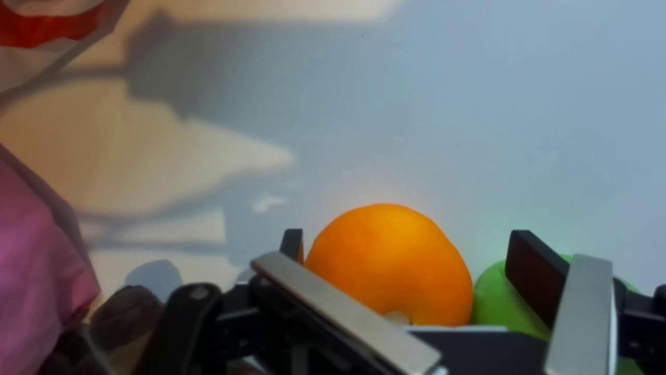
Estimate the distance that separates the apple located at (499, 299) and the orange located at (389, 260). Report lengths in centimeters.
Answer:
5.4 centimeters
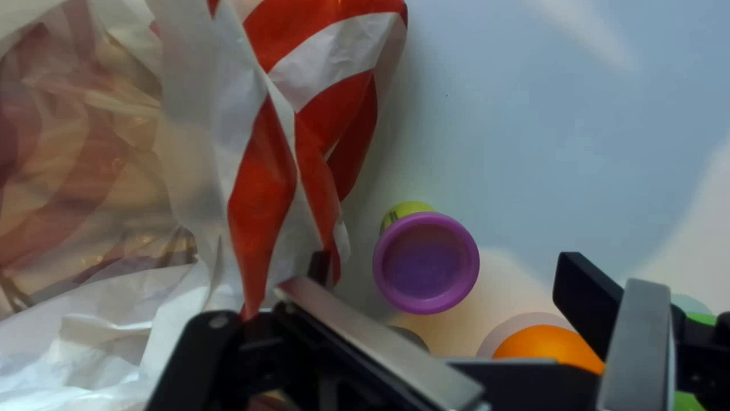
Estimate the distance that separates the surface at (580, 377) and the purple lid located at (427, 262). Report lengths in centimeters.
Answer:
10.6 centimeters
